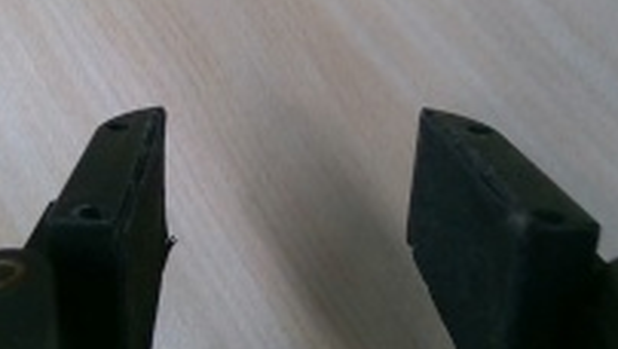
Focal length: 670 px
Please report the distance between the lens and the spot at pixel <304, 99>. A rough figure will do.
14 centimeters

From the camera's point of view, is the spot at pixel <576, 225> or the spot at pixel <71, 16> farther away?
The spot at pixel <71, 16>

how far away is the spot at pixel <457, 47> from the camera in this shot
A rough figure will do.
14 centimeters

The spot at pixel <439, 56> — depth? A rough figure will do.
14 centimeters

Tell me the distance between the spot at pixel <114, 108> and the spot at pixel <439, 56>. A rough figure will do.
7 centimeters

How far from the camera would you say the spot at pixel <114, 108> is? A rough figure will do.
14 centimeters

